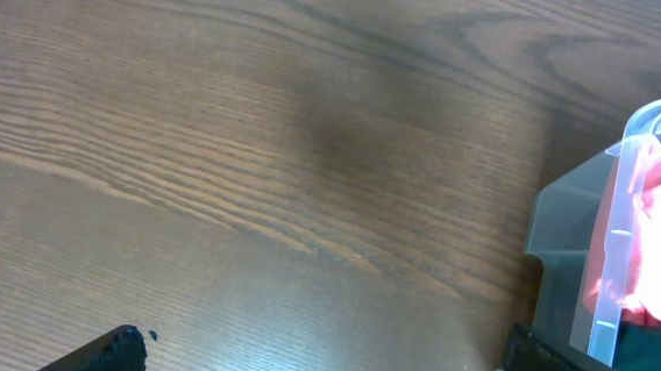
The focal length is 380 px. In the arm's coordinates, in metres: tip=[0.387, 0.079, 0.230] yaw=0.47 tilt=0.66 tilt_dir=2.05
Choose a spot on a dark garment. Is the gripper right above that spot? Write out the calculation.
Dark garment: pixel (651, 348)
Spot straight below the gripper: (313, 303)
Gap right in the picture: about 0.176 m
Gap up in the picture: about -0.015 m
Picture right, in the arm's axes = (cos(yaw), sin(yaw)) = (cos(0.47), sin(0.47)) = (0.892, 0.453)
Picture up, in the arm's axes = (-sin(yaw), cos(yaw)) = (-0.453, 0.892)
Move = gap right * picture right + gap up * picture up = 0.176 * (0.892, 0.453) + (-0.015) * (-0.453, 0.892) = (0.164, 0.066) m
Goal = tip + move = (0.387, 0.079) + (0.164, 0.066) = (0.551, 0.145) m
Distance to move = sqrt(0.164^2 + 0.066^2) = 0.177 m
Lined up (within 0.02 m)? 0.177 >= 0.02, so no
